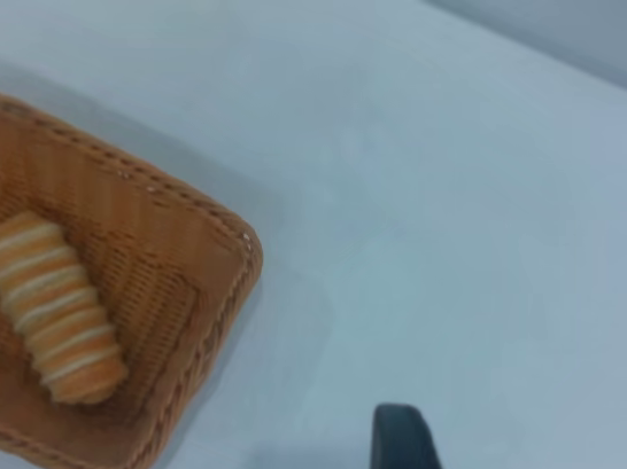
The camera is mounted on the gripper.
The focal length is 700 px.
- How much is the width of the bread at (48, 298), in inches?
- Around 2.4 in, I'd say.
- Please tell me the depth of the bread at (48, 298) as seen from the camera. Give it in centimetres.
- The bread at (48, 298) sits about 49.5 cm away.
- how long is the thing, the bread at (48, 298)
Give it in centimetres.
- around 15.0 cm
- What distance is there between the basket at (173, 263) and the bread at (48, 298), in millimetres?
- Straight line: 100 mm.
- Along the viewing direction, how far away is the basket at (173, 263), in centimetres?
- 54.4 cm, roughly.
